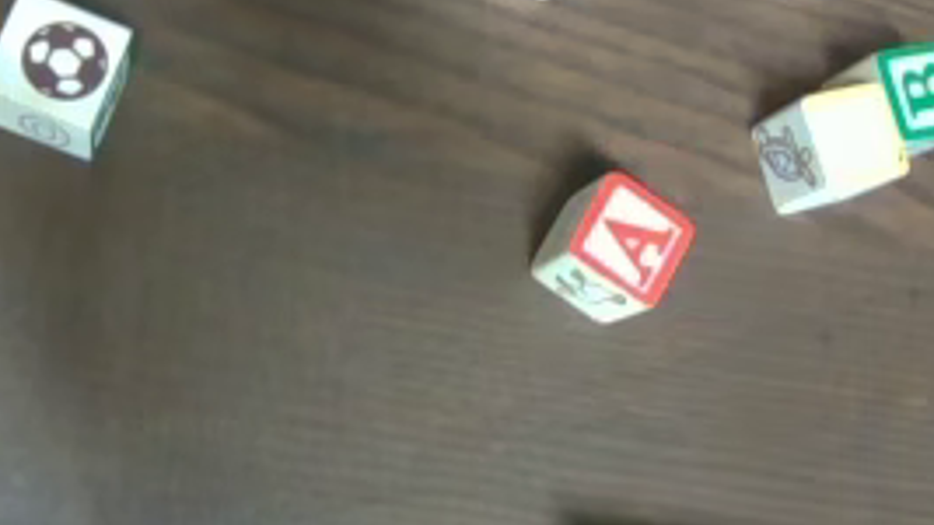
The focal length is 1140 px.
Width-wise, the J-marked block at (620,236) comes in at 4cm.
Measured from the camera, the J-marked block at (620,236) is 32cm away.
